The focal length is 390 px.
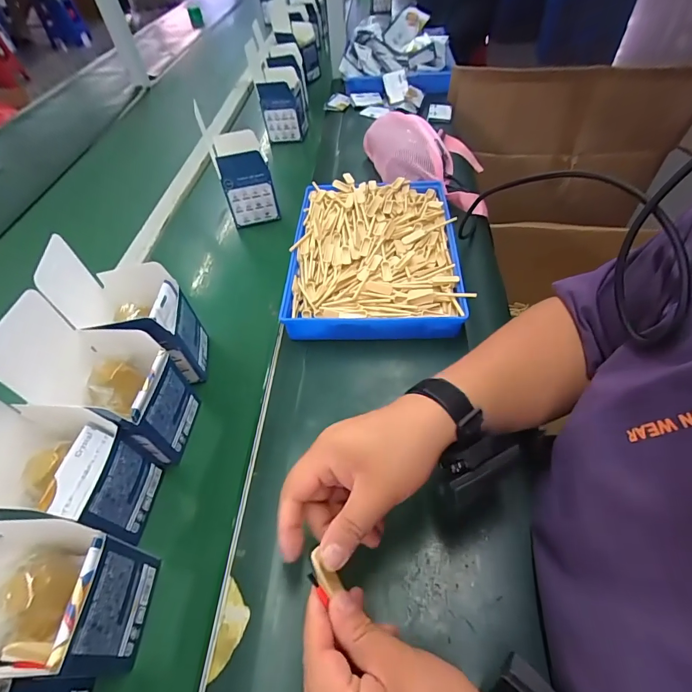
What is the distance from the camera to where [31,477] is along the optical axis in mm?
334

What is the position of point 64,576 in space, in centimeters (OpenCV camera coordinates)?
(-20.8, 17.1, 29.7)

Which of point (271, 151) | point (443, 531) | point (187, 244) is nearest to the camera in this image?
point (443, 531)

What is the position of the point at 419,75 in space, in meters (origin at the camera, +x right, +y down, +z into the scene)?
(0.186, -0.676, 0.979)

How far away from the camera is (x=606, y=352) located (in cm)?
32.8

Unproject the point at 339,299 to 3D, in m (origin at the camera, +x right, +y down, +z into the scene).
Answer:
(-0.007, -0.063, 0.525)

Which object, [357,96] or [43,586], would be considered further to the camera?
[357,96]

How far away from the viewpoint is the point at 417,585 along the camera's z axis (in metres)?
0.335

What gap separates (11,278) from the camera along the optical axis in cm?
65.2

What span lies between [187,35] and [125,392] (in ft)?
5.221

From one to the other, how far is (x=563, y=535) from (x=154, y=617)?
1.170 ft

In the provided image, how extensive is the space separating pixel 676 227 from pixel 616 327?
0.298 feet

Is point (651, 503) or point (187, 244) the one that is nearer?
point (651, 503)

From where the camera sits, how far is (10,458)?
1.086ft

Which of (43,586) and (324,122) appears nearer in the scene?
(43,586)

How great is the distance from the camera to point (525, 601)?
31.4 cm

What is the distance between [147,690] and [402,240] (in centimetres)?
56.4

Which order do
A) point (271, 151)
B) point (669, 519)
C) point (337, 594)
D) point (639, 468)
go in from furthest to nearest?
point (271, 151)
point (337, 594)
point (639, 468)
point (669, 519)

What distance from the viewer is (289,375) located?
1.576ft

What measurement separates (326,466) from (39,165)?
1.025 m

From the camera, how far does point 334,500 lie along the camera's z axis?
0.315m

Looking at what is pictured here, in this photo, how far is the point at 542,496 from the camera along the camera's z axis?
0.337m

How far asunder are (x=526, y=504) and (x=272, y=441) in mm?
262
